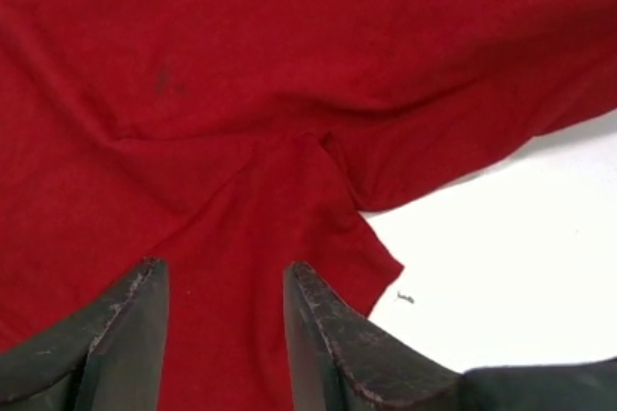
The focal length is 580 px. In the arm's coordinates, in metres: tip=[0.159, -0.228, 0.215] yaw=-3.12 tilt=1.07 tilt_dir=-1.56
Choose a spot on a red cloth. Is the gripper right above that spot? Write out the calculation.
Red cloth: at (74, 61)
Spot straight below the gripper: (236, 296)
Gap right in the picture ≈ -0.103 m
Gap up in the picture ≈ 0.149 m
Picture right, in the arm's axes = (cos(yaw), sin(yaw)) = (cos(-3.12), sin(-3.12)) = (-1.000, -0.022)
Picture up, in the arm's axes = (-sin(yaw), cos(yaw)) = (0.022, -1.000)
Move = gap right * picture right + gap up * picture up = -0.103 * (-1.000, -0.022) + 0.149 * (0.022, -1.000) = (0.106, -0.147) m
Goal = tip + move = (0.159, -0.228) + (0.106, -0.147) = (0.265, -0.375) m
Distance to move = sqrt(0.106^2 + (-0.147)^2) = 0.181 m
Lined up (within 0.02 m)? 0.181 >= 0.02, so no
